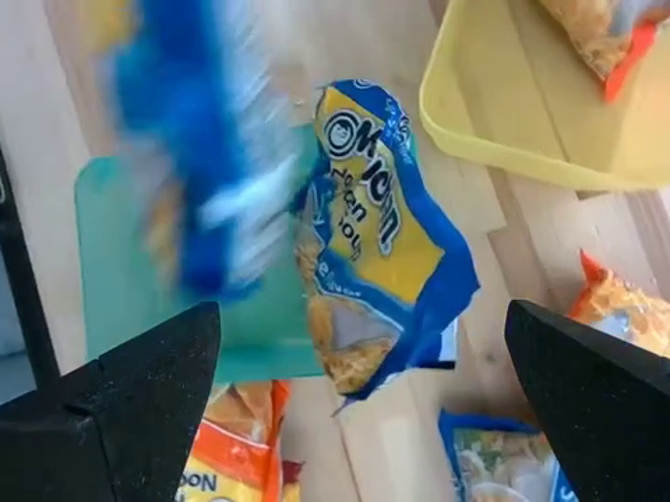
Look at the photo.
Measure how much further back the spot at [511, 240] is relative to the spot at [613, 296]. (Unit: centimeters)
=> around 3.8 cm
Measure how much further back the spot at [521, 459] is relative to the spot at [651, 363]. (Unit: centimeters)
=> around 16.5 cm
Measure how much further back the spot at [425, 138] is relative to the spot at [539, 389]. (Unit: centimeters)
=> around 18.3 cm
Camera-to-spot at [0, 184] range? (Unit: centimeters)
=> around 31.2 cm
